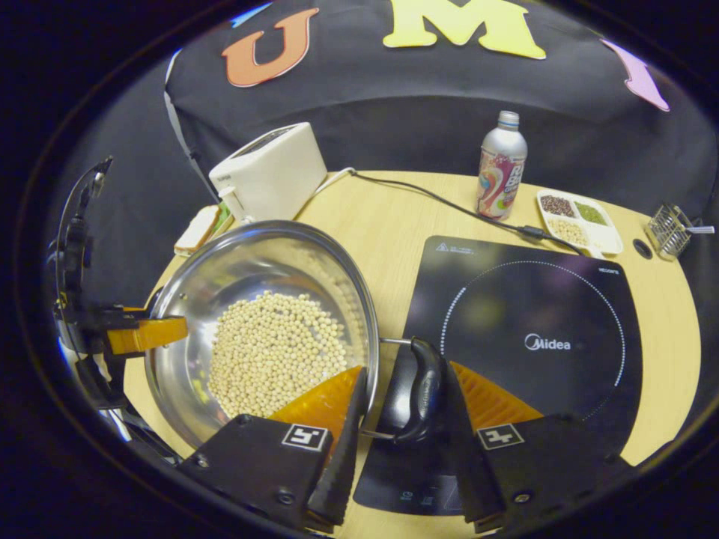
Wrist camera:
- The bottle at column 502, row 168 closer than the black cooktop at column 541, row 329?
- nope
- Distance of the small divided dish at column 579, row 213 from the lens? In centimeters, please. Say it as you would aloud.
- thirty centimetres
- Estimate the distance between the camera and pixel column 329, row 194. In centimeters, please. Say it as you would aloud.
- fifty centimetres
- From this vantage point, how far off is pixel column 356, row 132? In centimeters, please. Say it as you would aloud.
- forty-nine centimetres
